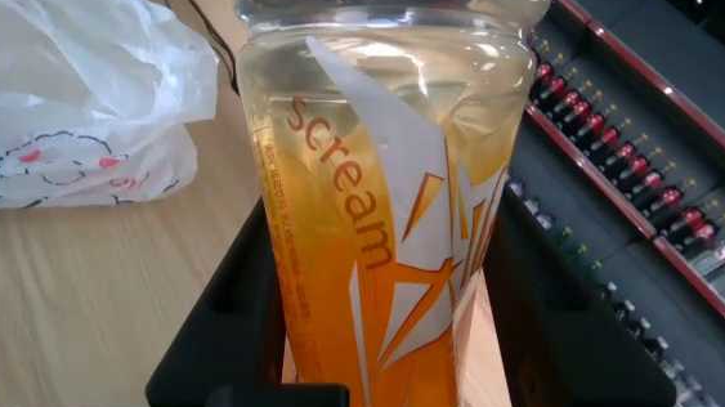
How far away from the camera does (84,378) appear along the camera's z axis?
0.187m

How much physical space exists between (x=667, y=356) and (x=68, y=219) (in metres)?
1.918

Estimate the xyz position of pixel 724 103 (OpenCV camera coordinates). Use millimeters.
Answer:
(1305, -361, 1528)

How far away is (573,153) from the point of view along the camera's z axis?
64.99 inches

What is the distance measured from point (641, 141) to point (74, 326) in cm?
181.7

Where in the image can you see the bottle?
(383, 228)

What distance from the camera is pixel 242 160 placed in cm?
40.9

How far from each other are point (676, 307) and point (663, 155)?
56.8 centimetres

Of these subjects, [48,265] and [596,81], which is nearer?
[48,265]

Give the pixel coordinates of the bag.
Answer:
[61,86]

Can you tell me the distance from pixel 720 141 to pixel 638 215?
34.4cm

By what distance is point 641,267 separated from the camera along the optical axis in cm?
162.5

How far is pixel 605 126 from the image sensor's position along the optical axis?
1613mm

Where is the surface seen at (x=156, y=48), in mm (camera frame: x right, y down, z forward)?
(-147, -111, 294)

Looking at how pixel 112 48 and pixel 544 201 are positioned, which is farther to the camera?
pixel 544 201

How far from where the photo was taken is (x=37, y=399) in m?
0.172

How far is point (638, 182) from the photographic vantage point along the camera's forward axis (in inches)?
61.15

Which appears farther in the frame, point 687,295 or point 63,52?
point 687,295

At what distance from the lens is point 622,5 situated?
5.531 feet
